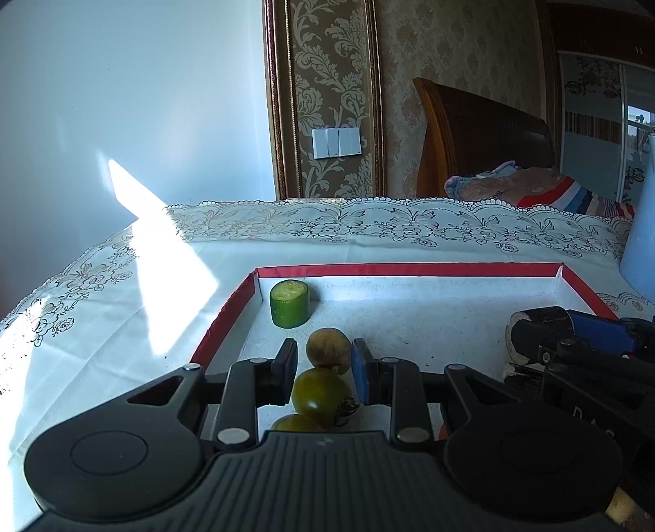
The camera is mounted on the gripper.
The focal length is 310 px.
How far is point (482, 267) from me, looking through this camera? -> That's 0.257 m.
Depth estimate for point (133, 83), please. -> It's roughly 0.553 m from the lens.
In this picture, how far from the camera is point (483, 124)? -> Looks like 1.197 m.
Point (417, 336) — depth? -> Point (417, 336) sits about 0.226 m away.
